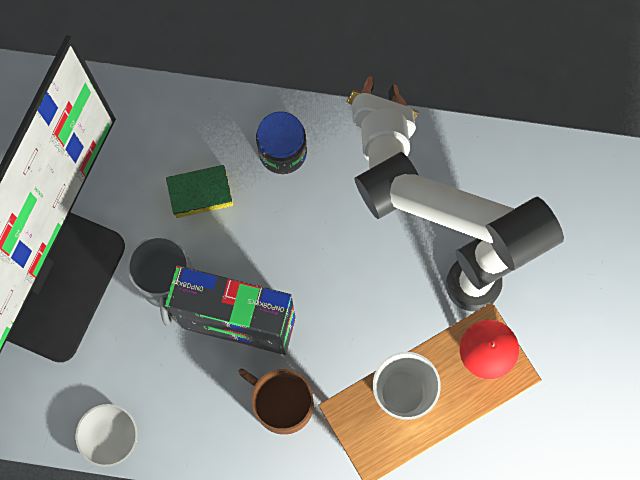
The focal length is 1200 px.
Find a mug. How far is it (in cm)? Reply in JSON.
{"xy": [156, 270], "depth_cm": 185.4}
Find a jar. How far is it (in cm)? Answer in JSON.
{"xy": [281, 142], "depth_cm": 180.3}
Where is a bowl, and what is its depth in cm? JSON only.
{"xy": [106, 435], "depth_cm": 179.7}
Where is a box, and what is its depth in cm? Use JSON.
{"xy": [231, 309], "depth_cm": 163.7}
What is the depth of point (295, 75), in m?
2.817
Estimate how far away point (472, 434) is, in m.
1.796
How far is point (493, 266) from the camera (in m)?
1.569
